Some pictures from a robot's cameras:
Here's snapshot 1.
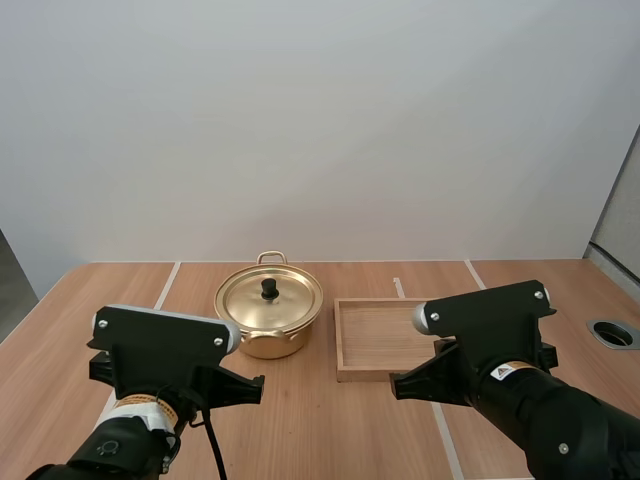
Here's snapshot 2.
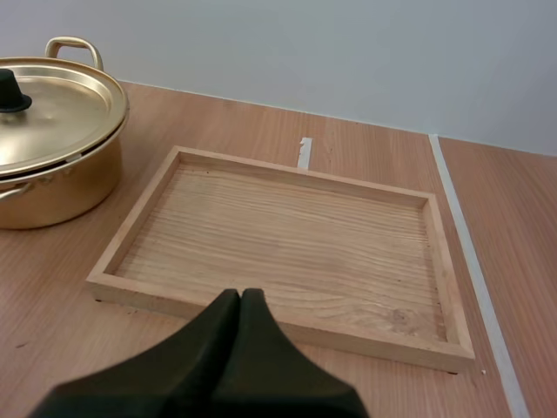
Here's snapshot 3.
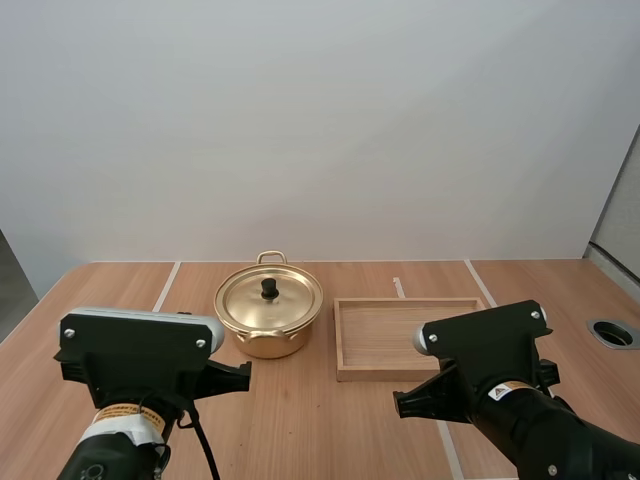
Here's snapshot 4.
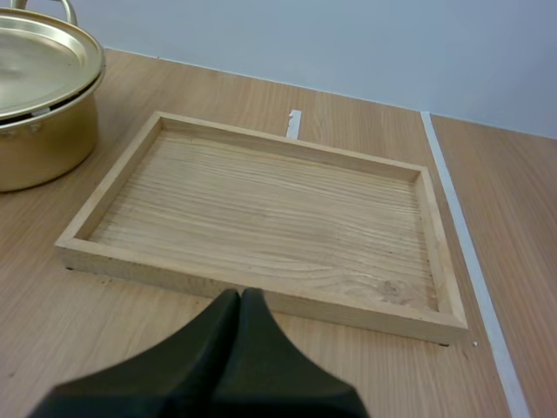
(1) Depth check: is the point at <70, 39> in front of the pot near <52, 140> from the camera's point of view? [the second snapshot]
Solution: no
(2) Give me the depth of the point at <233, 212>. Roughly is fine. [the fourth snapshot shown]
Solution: 267 millimeters
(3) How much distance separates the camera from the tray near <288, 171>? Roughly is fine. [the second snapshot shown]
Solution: 328 millimeters
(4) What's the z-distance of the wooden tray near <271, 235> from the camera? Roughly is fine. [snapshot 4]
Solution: 257 millimeters
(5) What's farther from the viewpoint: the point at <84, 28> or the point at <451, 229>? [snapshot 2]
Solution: the point at <84, 28>
